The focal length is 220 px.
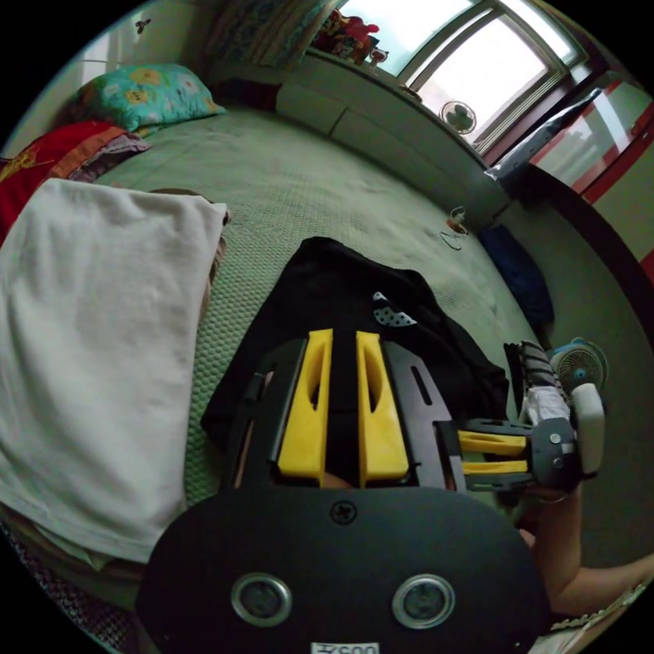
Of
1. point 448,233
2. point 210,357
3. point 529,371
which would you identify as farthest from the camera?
point 448,233

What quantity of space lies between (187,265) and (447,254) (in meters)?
0.864

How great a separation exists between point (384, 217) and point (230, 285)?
1.855 feet

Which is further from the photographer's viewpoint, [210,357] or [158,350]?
[210,357]

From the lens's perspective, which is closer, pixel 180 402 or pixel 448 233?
pixel 180 402

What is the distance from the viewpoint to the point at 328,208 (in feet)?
1.602

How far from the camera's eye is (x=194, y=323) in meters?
0.173

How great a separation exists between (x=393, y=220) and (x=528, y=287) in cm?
112.5

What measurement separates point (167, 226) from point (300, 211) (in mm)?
305

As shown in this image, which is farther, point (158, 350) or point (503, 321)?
point (503, 321)

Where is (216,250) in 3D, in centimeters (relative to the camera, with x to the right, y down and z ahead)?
(-11.5, -8.0, 20.7)

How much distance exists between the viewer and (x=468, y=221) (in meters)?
1.486

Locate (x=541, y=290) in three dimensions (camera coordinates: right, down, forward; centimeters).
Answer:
(135.0, -26.8, 96.8)

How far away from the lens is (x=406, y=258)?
1.761ft

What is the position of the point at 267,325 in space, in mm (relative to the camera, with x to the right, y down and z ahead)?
(-69, -2, 249)

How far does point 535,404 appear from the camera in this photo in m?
0.356

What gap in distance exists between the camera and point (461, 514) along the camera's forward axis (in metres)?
0.037

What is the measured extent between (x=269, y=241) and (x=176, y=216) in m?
0.170

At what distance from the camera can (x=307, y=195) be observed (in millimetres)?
482

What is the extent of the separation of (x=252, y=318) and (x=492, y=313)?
807 millimetres

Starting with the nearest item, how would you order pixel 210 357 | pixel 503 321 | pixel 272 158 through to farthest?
1. pixel 210 357
2. pixel 272 158
3. pixel 503 321

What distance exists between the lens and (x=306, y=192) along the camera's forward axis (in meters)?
0.489

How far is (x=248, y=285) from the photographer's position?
10.93 inches
